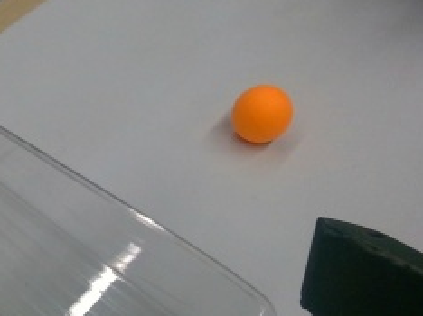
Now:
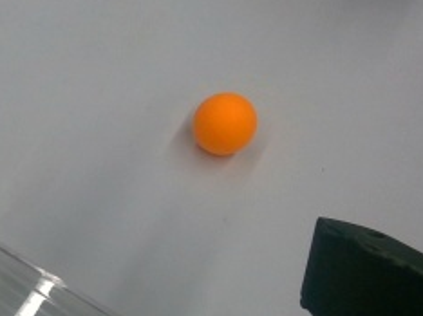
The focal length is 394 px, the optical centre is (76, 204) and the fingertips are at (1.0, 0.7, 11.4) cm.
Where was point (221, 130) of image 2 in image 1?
[259, 119]
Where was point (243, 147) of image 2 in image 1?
[278, 135]
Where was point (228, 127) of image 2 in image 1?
[265, 116]
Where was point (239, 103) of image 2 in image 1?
[277, 95]
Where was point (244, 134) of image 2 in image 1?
[281, 123]
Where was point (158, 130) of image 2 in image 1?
[199, 121]
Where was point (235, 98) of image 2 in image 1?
[273, 90]
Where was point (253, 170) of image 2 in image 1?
[287, 162]
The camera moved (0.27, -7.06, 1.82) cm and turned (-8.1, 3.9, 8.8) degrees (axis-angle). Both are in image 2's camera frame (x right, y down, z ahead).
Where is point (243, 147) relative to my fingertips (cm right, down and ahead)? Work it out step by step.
In image 1: (278, 135)
Lens distortion: small
Corrected for the turn = (278, 135) rotated by (8.1, -3.9, -8.8) degrees = (235, 50)
Parallax in y = 50 - 147 = -97 px
Pixels from centre = 50 - 204 = -154 px
Depth = (focal length * move down - pixels from centre * move ahead) / parallax = (394 * (-7.06) - (-154) * 1.82) / (-97) = (-2781.64 - (-280.28)) / (-97) = -2501.36 / (-97) = 25.8 cm
Right of the camera = (x - centre x) * depth / focal length = (243 - 76) * 25.8 / 394 = 10.9 cm
Down from the camera = (y - centre y) * depth / focal length = (147 - 204) * 25.8 / 394 = -3.7 cm
From the fingertips = (right, down, depth) - fingertips = (10.9, -3.7, 25.8) - (1.0, 0.7, 11.4) = (9.9, -4.4, 14.4) cm
Between the fingers? no
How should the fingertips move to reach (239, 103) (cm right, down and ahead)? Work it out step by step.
In image 1: (277, 95)
Lens distortion: small
Corrected for the turn = (277, 95) rotated by (8.1, -3.9, -8.8) degrees = (231, 8)
Parallax in y = 8 - 103 = -95 px
Pixels from centre = 8 - 204 = -196 px
Depth = (focal length * move down - pixels from centre * move ahead) / parallax = (394 * (-7.06) - (-196) * 1.82) / (-95) = (-2781.64 - (-356.72)) / (-95) = -2424.92 / (-95) = 25.5 cm
Right of the camera ≈ 10.7 cm
Down from the camera ≈ -6.6 cm
From the fingertips = (right, down, depth) - fingertips = (10.7, -6.6, 25.5) - (1.0, 0.7, 11.4) = (9.7, -7.3, 14.1) cm
Between the fingers? no
